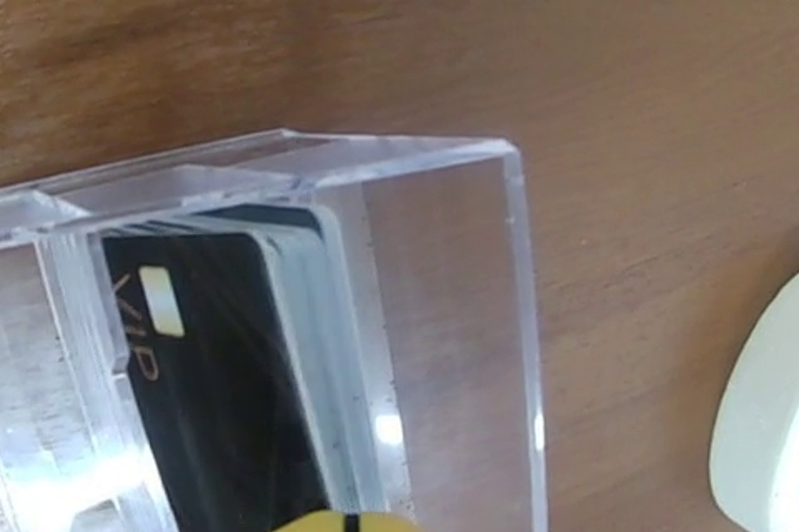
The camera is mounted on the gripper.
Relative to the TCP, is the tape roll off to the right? yes
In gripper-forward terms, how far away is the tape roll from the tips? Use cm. roughly 8.1 cm
